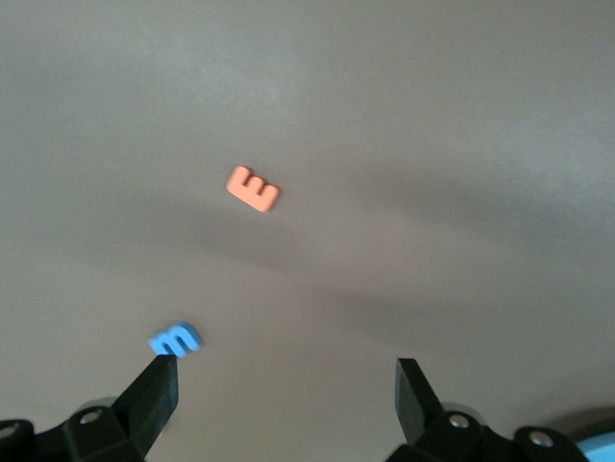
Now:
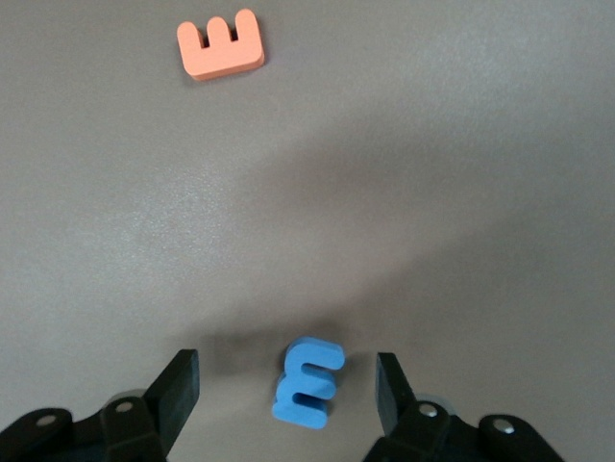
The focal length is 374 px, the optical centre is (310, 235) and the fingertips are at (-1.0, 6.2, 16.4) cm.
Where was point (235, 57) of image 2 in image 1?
[253, 202]
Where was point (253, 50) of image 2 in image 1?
[263, 206]
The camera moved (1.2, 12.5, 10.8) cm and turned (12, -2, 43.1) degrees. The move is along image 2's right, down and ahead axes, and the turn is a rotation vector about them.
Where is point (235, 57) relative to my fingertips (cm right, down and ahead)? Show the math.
Same point in image 1: (253, 202)
Lens distortion: small
Without the rotation = (253, 202) rotated by (-12, 2, -43.1) degrees = (286, 317)
Shift in y = 317 − 57 = 260 px
Pixels from centre = 317 − 235 = 82 px
Depth = (focal length × move down − pixels from centre × move ahead) ÷ shift = (374 × 12.5 − 82 × 10.8) ÷ 260 = (4675 − 885.6) ÷ 260 = 3789.4 ÷ 260 = 14.6 cm
Right of the camera = (x − centre x) × depth ÷ focal length = (235 − 310) × 14.6 ÷ 374 = -2.9 cm
Down from the camera = (y − centre y) × depth ÷ focal length = (57 − 235) × 14.6 ÷ 374 = -6.9 cm
Offset = (right, down, depth) − fingertips = (-2.9, -6.9, 14.6) − (-1.0, 6.2, 16.4) = (-1.9, -13.1, -1.8) cm
Between the fingers? no
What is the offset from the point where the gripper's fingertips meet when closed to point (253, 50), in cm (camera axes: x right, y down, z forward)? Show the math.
Same point in image 1: (263, 206)
Lens distortion: small
Without the rotation = (263, 206) rotated by (-12, 2, -43.1) degrees = (296, 313)
Shift in y = 313 − 50 = 263 px
Pixels from centre = 313 − 235 = 78 px
Depth = (focal length × move down − pixels from centre × move ahead) ÷ shift = (374 × 12.5 − 78 × 10.8) ÷ 263 = (4675 − 842.4) ÷ 263 = 3832.6 ÷ 263 = 14.6 cm
Right of the camera = (x − centre x) × depth ÷ focal length = (253 − 310) × 14.6 ÷ 374 = -2.2 cm
Down from the camera = (y − centre y) × depth ÷ focal length = (50 − 235) × 14.6 ÷ 374 = -7.2 cm
Offset = (right, down, depth) − fingertips = (-2.2, -7.2, 14.6) − (-1.0, 6.2, 16.4) = (-1.2, -13.4, -1.8) cm
Between the fingers? no
